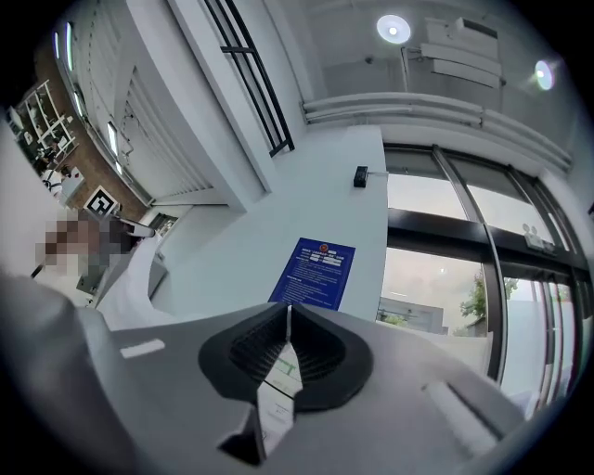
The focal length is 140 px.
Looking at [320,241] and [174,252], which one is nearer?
[320,241]

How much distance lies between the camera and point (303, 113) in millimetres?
2169

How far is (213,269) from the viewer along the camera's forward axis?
0.850 meters

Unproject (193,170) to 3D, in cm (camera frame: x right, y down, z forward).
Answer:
(-128.2, -81.6, 143.9)

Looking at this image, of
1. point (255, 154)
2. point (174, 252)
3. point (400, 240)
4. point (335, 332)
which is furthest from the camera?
point (174, 252)

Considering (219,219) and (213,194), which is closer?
(219,219)

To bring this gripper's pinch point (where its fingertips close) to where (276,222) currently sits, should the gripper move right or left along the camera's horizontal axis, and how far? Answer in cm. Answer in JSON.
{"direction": "left", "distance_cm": 12.7}

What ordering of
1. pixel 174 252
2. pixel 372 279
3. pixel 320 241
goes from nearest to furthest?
1. pixel 372 279
2. pixel 320 241
3. pixel 174 252

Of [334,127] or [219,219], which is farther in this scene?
[334,127]

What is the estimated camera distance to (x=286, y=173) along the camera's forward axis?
139.8 centimetres

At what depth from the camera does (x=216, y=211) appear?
1.377 meters

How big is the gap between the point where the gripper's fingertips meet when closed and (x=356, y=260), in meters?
0.567

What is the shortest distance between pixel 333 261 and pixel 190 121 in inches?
46.29

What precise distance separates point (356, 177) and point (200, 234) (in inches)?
56.60

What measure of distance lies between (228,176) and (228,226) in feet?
1.322

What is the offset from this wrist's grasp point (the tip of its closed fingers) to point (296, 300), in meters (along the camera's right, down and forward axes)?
(0.009, 0.223, 0.458)

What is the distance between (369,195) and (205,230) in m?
1.409

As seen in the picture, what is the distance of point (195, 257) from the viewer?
39.64 inches

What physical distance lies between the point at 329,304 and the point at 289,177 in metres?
1.168

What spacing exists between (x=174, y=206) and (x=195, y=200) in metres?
1.151

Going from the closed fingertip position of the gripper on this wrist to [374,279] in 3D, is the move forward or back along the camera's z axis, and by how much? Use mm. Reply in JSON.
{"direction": "forward", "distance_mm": 413}

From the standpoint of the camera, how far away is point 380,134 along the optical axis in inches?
56.86

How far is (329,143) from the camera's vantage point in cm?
163.8

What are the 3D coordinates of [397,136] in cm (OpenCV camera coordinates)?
(170.3, -165.1, 175.7)

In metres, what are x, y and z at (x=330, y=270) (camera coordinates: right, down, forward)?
(0.155, 0.157, 0.604)

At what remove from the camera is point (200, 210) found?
5.266 ft

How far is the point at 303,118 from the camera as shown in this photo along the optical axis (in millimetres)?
2224
